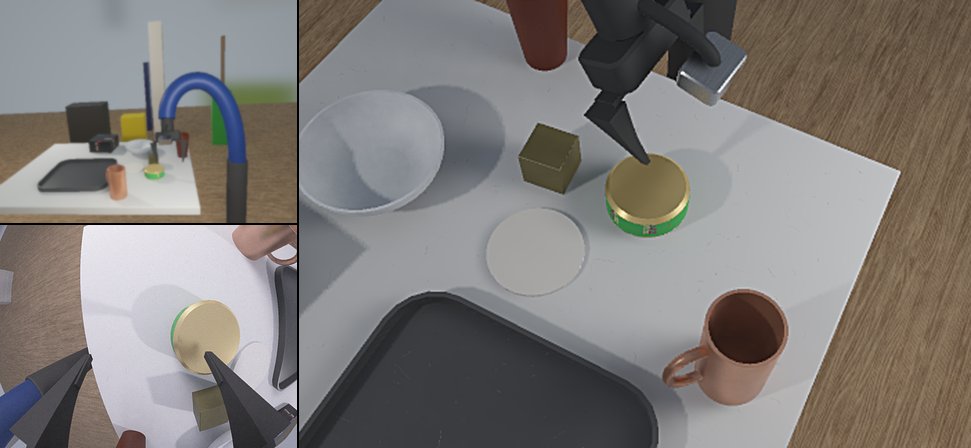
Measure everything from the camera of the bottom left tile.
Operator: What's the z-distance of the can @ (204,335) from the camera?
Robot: ~4.6 in
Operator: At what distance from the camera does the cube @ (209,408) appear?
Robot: ~4.7 in
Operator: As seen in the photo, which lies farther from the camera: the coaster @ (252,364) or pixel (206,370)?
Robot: The coaster @ (252,364)
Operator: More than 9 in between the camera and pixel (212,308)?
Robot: No
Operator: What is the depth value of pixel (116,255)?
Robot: ~5.5 in
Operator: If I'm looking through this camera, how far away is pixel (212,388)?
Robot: ~6.1 in
